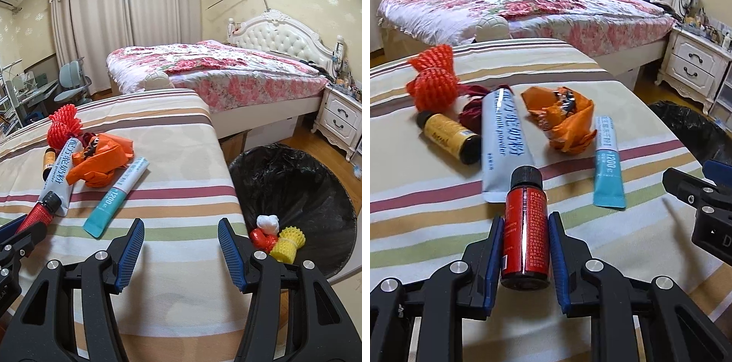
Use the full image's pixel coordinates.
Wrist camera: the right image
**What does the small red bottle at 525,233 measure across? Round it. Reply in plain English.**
The physical width of the small red bottle at 525,233 comes out to 2 cm.

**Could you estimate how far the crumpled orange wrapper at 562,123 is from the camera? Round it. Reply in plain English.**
The distance between the camera and the crumpled orange wrapper at 562,123 comes out to 16 cm.

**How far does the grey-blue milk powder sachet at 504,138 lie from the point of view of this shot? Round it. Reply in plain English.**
Along the camera's viewing axis, the grey-blue milk powder sachet at 504,138 is 16 cm out.

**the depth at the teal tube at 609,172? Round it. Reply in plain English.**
Relative to the camera, the teal tube at 609,172 sits at a depth of 16 cm.

